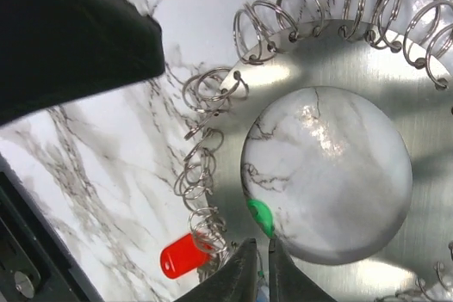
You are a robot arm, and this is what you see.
**From the camera's view, which way should the silver disc at pixel x=324, y=60 be slid if it is meant to get closer to the red tag at pixel x=181, y=256 sideways: left or right?**
left

**Someone behind the camera is looking at the silver disc at pixel x=324, y=60. Which way should they turn their head to see the red tag at pixel x=181, y=256, right or left?**
left

